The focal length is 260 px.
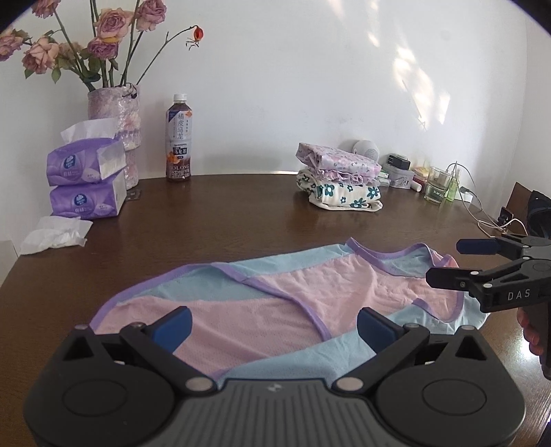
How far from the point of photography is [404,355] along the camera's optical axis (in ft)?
0.23

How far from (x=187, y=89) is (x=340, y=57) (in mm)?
426

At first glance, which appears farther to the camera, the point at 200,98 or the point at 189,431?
the point at 200,98

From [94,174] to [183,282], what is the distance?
249 mm

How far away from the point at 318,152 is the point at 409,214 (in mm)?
292

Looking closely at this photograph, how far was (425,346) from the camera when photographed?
3.13 inches

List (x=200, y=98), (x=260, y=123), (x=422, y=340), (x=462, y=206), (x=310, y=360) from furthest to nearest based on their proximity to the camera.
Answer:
(x=462, y=206)
(x=260, y=123)
(x=200, y=98)
(x=310, y=360)
(x=422, y=340)

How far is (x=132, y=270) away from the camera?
294 mm

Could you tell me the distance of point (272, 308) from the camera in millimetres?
270

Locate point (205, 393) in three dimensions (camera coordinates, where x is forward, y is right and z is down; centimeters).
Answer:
(5.6, -1.8, 3.7)

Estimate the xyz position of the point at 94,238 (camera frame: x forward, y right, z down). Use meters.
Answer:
(0.338, -0.292, -0.017)

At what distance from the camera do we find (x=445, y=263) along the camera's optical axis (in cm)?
35.1

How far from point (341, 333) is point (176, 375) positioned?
0.21 meters

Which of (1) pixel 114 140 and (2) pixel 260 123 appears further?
(2) pixel 260 123

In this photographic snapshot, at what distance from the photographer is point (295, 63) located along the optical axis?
54.3cm

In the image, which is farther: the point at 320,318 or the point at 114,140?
the point at 114,140

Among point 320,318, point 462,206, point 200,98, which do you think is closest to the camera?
point 320,318

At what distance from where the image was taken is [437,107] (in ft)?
2.35

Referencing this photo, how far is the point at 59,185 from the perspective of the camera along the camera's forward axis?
326mm

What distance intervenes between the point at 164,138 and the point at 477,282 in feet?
2.17

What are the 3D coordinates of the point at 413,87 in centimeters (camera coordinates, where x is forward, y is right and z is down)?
(65.3, 47.1, -55.4)

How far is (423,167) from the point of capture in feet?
2.73

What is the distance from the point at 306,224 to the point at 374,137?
0.50 m
